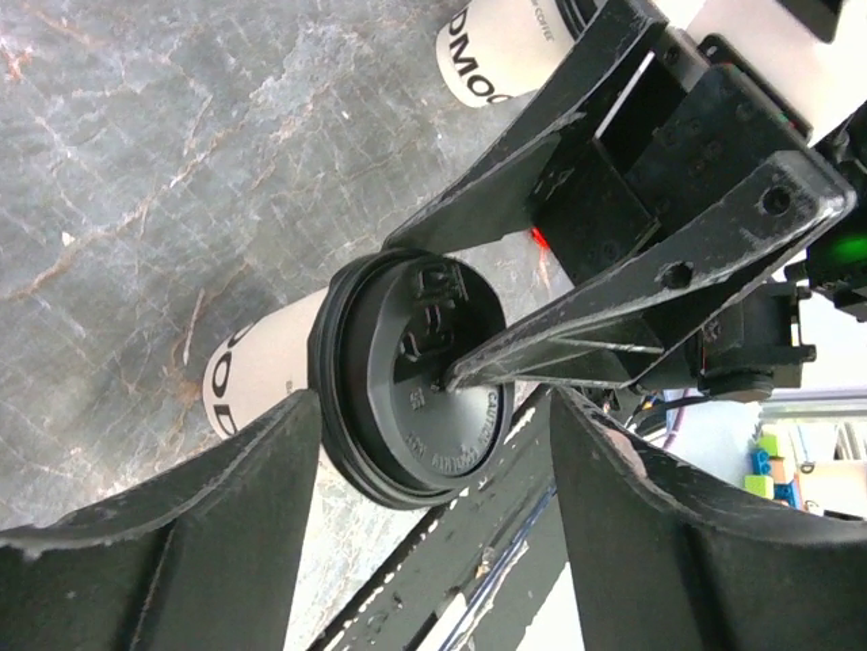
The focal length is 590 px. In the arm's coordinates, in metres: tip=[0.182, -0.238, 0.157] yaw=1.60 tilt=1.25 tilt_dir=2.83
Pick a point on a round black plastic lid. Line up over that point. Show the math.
Round black plastic lid: pixel (412, 434)
Spot straight below the gripper: (357, 408)
Error right in the image ≈ 0.021 m
Error up in the image ≈ -0.008 m
Image right, in the arm's axes = (cos(yaw), sin(yaw)) = (cos(1.60), sin(1.60)) = (-0.029, 1.000)
Image up, in the arm's axes = (-sin(yaw), cos(yaw)) = (-1.000, -0.029)
Move = error right × image right + error up × image up = 0.021 × (-0.029, 1.000) + (-0.008) × (-1.000, -0.029) = (0.007, 0.021) m
New position = tip + move = (0.182, -0.238) + (0.007, 0.021) = (0.189, -0.217) m
Distance to move = √(0.007² + 0.021²) = 0.022 m
Lined up before moving (within 0.02 m)? 0.022 ≥ 0.02, so no
